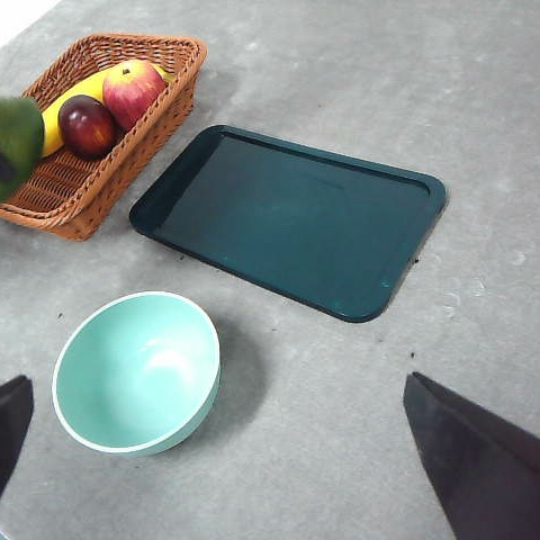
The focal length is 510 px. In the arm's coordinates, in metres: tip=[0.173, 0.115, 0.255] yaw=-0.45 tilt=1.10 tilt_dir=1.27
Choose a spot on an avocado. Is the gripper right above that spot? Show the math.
Avocado: pixel (18, 125)
Where the gripper would land: below the picture
Error right in the picture ~ -0.151 m
Error up in the picture ~ 0.235 m
Picture right, in the arm's axes = (cos(yaw), sin(yaw)) = (cos(-0.45), sin(-0.45)) = (0.900, -0.435)
Picture up, in the arm's axes = (-sin(yaw), cos(yaw)) = (0.435, 0.900)
Move = error right * picture right + error up * picture up = -0.151 * (0.900, -0.435) + 0.235 * (0.435, 0.900) = (-0.034, 0.277) m
Goal = tip + move = (0.173, 0.115) + (-0.034, 0.277) = (0.139, 0.392) m
Distance to move = sqrt((-0.034)**2 + 0.277**2) = 0.279 m
Lined up (within 0.02 m)? 0.279 >= 0.02, so no
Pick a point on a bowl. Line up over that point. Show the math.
Bowl: pixel (138, 371)
Where the gripper would land: below the picture
Error right in the picture ~ -0.126 m
Error up in the picture ~ 0.143 m
Picture right, in the arm's axes = (cos(yaw), sin(yaw)) = (cos(-0.45), sin(-0.45)) = (0.900, -0.435)
Picture up, in the arm's axes = (-sin(yaw), cos(yaw)) = (0.435, 0.900)
Move = error right * picture right + error up * picture up = -0.126 * (0.900, -0.435) + 0.143 * (0.435, 0.900) = (-0.051, 0.184) m
Goal = tip + move = (0.173, 0.115) + (-0.051, 0.184) = (0.122, 0.299) m
Distance to move = sqrt((-0.051)**2 + 0.184**2) = 0.191 m
Lined up before the move (within 0.02 m)? 0.191 >= 0.02, so no
